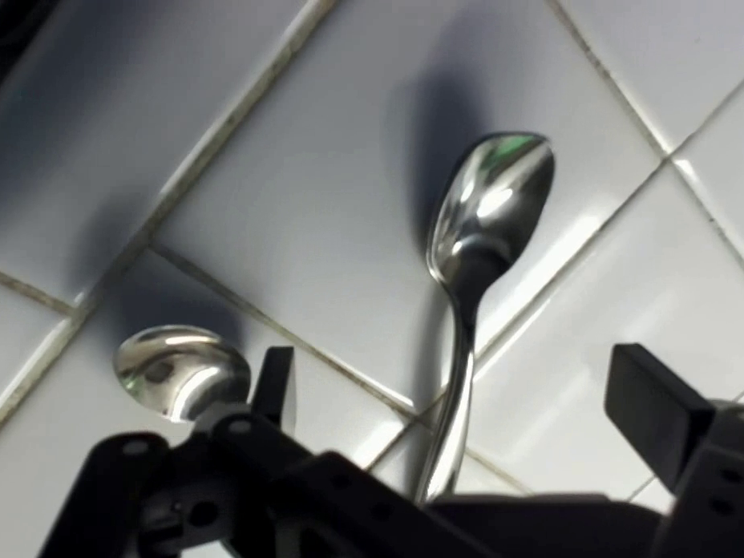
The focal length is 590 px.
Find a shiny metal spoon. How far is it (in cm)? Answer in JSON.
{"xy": [182, 371], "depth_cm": 14.8}
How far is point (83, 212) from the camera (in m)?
0.139
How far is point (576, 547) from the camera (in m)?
0.086
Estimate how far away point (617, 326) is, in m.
0.204
